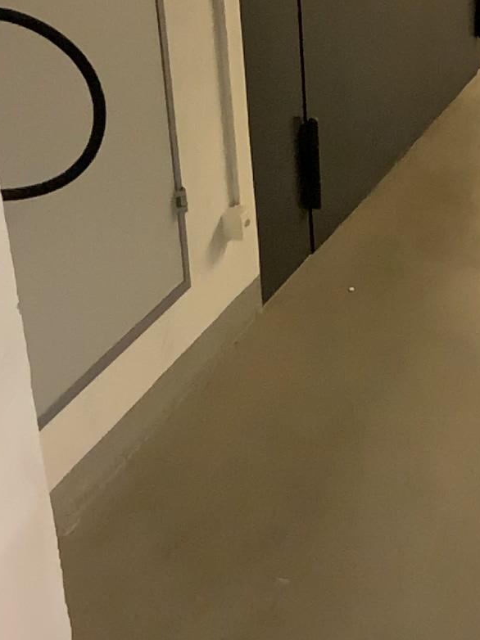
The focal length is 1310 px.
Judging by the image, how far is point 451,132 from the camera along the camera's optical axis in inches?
188

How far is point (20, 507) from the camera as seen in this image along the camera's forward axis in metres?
1.85

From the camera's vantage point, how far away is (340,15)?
3961 millimetres

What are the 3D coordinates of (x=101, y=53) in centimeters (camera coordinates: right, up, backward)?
(-29, 56, -275)

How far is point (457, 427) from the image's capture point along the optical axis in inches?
126

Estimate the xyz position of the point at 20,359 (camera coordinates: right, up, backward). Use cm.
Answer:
(-30, -5, -184)

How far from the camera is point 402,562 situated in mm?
2783

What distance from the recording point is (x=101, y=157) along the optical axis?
2.78 m

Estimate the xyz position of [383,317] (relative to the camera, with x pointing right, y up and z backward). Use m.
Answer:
(0.40, 0.01, -3.69)

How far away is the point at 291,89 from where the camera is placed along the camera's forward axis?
146 inches

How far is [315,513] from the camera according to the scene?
296 centimetres

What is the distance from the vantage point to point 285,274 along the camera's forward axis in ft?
12.8
